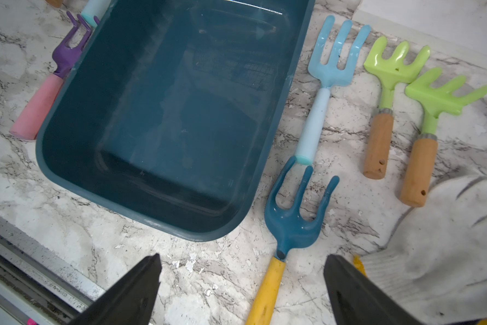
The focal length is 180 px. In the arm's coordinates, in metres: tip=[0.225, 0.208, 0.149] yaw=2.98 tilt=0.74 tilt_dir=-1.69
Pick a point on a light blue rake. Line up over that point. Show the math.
Light blue rake: pixel (328, 65)
Spot straight below the gripper: (243, 239)
Offset right in the image ≈ 0.126 m
Offset up in the image ≈ 0.226 m
Image right, in the arm's axes = (cos(yaw), sin(yaw)) = (cos(2.98), sin(2.98)) = (-0.987, 0.161)
Image up, in the arm's axes = (-sin(yaw), cos(yaw)) = (-0.161, -0.987)
Move = offset right × image right + offset up × image up = 0.126 × (-0.987, 0.161) + 0.226 × (-0.161, -0.987) = (-0.161, -0.203) m
Goal = tip + move = (0.225, 0.208) + (-0.161, -0.203) = (0.064, 0.005) m
Distance to move = √((-0.161)² + (-0.203)²) = 0.259 m
Lined up before moving (within 0.02 m)? 0.259 ≥ 0.02, so no
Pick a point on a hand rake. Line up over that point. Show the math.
Hand rake: pixel (291, 225)
Spot straight below the gripper: (243, 239)
Offset right in the image ≈ 0.058 m
Offset up in the image ≈ 0.016 m
Image right, in the arm's axes = (cos(yaw), sin(yaw)) = (cos(2.98), sin(2.98)) = (-0.987, 0.161)
Image up, in the arm's axes = (-sin(yaw), cos(yaw)) = (-0.161, -0.987)
Move = offset right × image right + offset up × image up = 0.058 × (-0.987, 0.161) + 0.016 × (-0.161, -0.987) = (-0.060, -0.006) m
Goal = tip + move = (0.225, 0.208) + (-0.060, -0.006) = (0.165, 0.202) m
Distance to move = √((-0.060)² + (-0.006)²) = 0.060 m
Lined up before moving (within 0.02 m)? 0.060 ≥ 0.02, so no
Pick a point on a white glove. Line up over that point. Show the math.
White glove: pixel (442, 241)
Spot straight below the gripper: (243, 239)
Offset right in the image ≈ 0.227 m
Offset up in the image ≈ 0.001 m
Image right, in the arm's axes = (cos(yaw), sin(yaw)) = (cos(2.98), sin(2.98)) = (-0.987, 0.161)
Image up, in the arm's axes = (-sin(yaw), cos(yaw)) = (-0.161, -0.987)
Move = offset right × image right + offset up × image up = 0.227 × (-0.987, 0.161) + 0.001 × (-0.161, -0.987) = (-0.224, 0.036) m
Goal = tip + move = (0.225, 0.208) + (-0.224, 0.036) = (0.001, 0.244) m
Distance to move = √((-0.224)² + 0.036²) = 0.227 m
Lined up before moving (within 0.02 m)? 0.227 ≥ 0.02, so no
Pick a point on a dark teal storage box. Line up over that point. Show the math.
Dark teal storage box: pixel (158, 114)
Spot straight below the gripper: (243, 239)
Offset right in the image ≈ -0.122 m
Offset up in the image ≈ 0.158 m
Image right, in the arm's axes = (cos(yaw), sin(yaw)) = (cos(2.98), sin(2.98)) = (-0.987, 0.161)
Image up, in the arm's axes = (-sin(yaw), cos(yaw)) = (-0.161, -0.987)
Move = offset right × image right + offset up × image up = -0.122 × (-0.987, 0.161) + 0.158 × (-0.161, -0.987) = (0.095, -0.176) m
Goal = tip + move = (0.225, 0.208) + (0.095, -0.176) = (0.320, 0.032) m
Distance to move = √(0.095² + (-0.176)²) = 0.200 m
Lined up before moving (within 0.02 m)? 0.200 ≥ 0.02, so no
